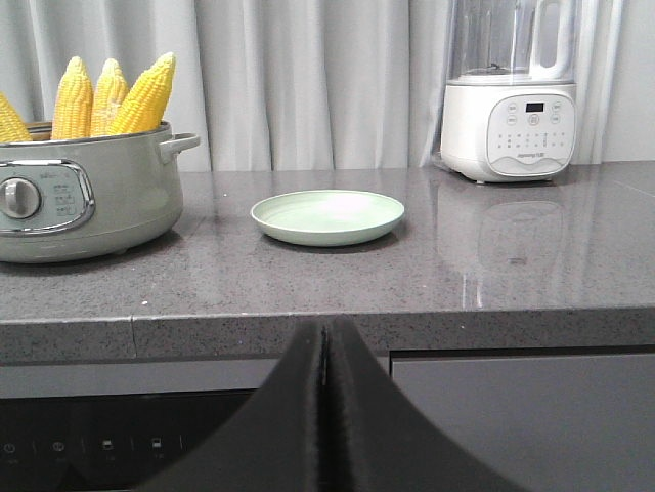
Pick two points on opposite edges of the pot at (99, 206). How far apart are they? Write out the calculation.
Actual size ≈ 12.3 cm
Edge pixels: (98, 137), (100, 254)
Size in pixels = √((100 − 98)² + (254 − 137)²) = 117 px
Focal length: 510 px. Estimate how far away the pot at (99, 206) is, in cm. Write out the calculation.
Distance = focal length × actual size / size in pixels = 510 × 12.3 / 117 = 53.6 cm
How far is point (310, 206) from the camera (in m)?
0.72
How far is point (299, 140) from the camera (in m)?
1.03
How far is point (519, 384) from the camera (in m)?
0.48
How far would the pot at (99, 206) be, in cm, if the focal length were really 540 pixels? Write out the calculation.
Distance = focal length × actual size / size in pixels = 540 × 12.3 / 117 = 56.8 cm
